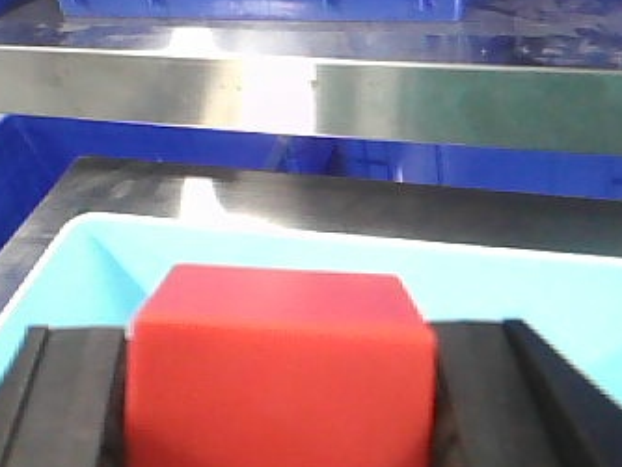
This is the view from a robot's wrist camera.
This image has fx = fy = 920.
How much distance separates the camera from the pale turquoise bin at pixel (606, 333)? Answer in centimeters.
Roughly 42.3 cm.
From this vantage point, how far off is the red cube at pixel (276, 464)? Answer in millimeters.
Roughly 104 mm.
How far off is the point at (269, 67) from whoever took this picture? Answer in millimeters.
Roughly 571 mm from the viewpoint.
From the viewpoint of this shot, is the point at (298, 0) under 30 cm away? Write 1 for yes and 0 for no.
0
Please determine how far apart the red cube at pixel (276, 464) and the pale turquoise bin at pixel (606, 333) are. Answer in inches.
Roughly 13.6 in.
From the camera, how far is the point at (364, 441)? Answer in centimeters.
Looks like 10.3 cm.
